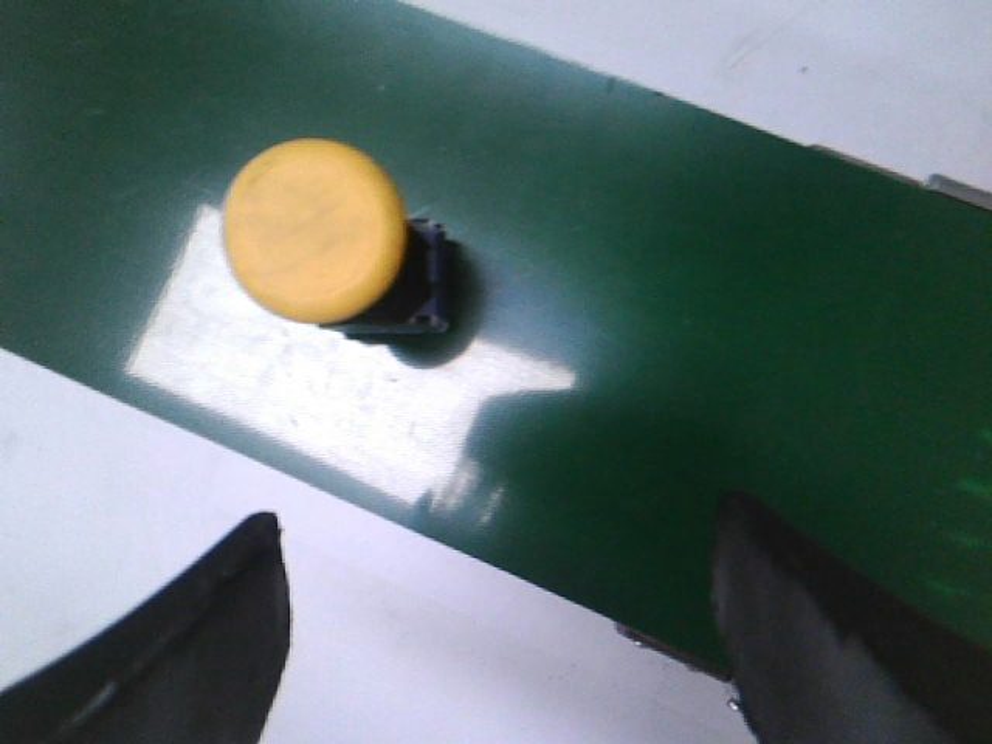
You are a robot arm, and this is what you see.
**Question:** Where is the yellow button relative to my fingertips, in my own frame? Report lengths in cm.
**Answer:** Left 3.4 centimeters; up 4.6 centimeters; forward 3.7 centimeters.

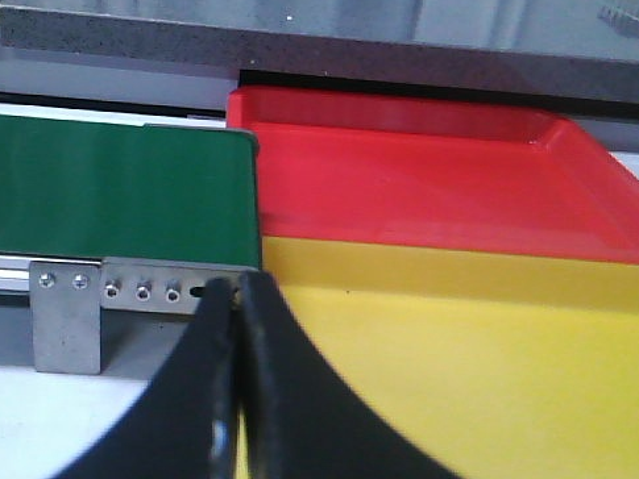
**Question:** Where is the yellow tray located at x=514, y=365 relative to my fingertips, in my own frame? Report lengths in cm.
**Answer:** Right 15.0 centimeters; down 16.7 centimeters; forward 19.9 centimeters.

